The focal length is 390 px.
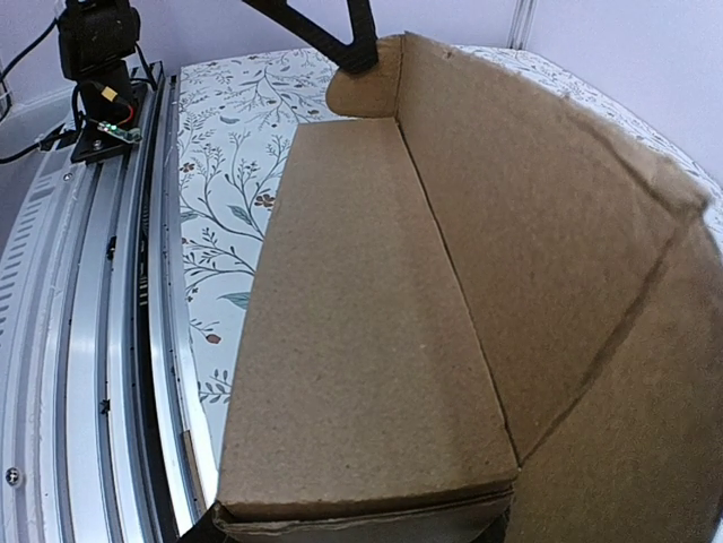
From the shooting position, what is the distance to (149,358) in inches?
8.11

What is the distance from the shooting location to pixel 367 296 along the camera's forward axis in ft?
0.293

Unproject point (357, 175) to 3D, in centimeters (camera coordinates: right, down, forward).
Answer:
(-0.2, -3.4, 13.7)

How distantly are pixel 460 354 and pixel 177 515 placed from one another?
0.168 m

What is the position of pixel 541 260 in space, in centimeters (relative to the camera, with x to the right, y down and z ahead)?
(3.1, -0.1, 6.2)

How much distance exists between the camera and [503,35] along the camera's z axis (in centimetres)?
71.2

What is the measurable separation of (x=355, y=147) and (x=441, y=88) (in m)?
0.052

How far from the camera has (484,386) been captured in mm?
71

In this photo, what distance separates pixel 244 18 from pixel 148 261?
481mm

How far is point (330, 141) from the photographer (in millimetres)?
163

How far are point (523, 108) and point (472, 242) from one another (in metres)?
0.034

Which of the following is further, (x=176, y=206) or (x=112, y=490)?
(x=176, y=206)

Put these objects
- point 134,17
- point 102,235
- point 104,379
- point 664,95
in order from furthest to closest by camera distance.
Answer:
point 664,95 → point 134,17 → point 102,235 → point 104,379

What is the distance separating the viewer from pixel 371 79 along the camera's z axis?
17.4 centimetres

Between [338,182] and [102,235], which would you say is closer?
[338,182]

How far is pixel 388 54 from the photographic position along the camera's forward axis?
0.547ft

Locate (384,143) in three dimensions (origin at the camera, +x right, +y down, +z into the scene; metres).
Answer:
(0.009, -0.055, 0.162)

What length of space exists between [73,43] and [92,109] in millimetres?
85

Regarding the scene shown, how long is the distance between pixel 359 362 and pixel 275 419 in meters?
0.020

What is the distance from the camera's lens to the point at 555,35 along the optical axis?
2.073 feet

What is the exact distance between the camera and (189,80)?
45.0 cm

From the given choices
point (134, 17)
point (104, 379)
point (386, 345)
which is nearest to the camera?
point (386, 345)

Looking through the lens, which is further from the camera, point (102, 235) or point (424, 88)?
point (102, 235)
